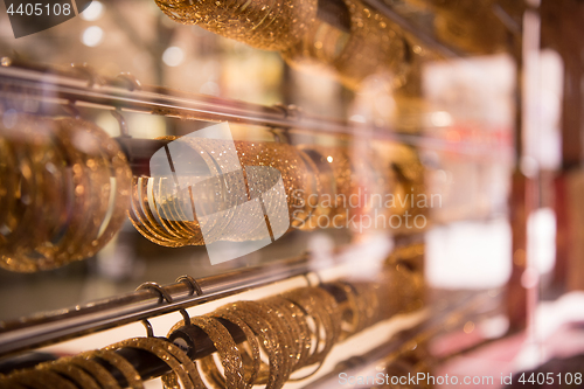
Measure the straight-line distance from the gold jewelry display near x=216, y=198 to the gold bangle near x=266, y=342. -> 11.1 cm
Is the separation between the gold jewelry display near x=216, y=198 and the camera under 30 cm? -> nope
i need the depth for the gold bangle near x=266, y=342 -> 48.4 cm
